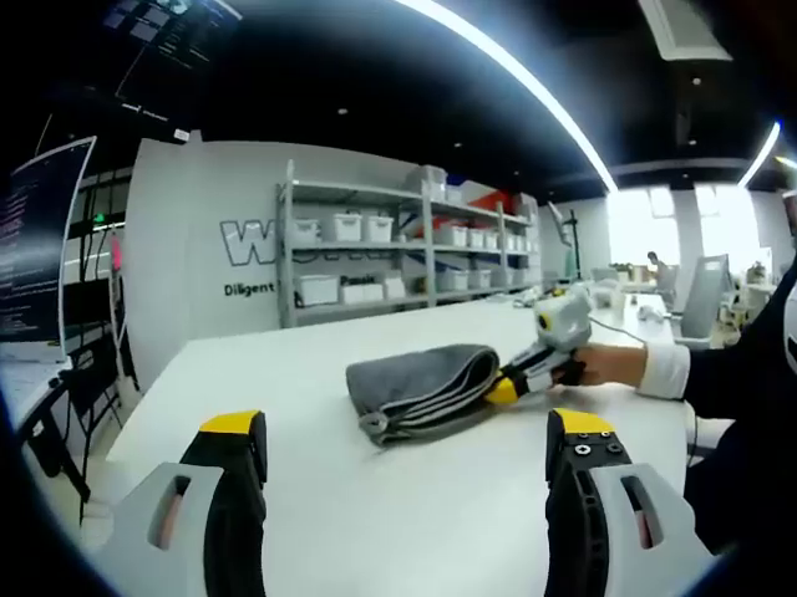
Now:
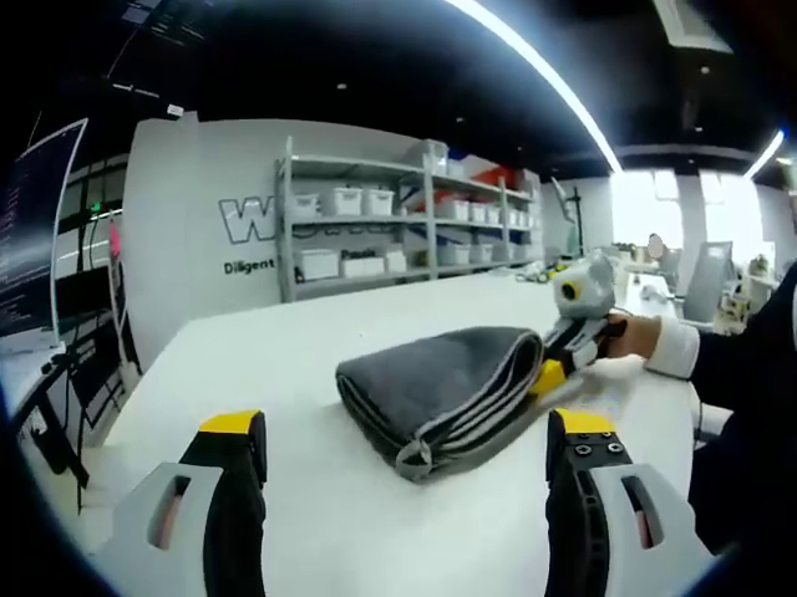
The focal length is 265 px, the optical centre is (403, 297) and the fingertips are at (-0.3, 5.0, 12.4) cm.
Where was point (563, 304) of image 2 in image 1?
[540, 331]
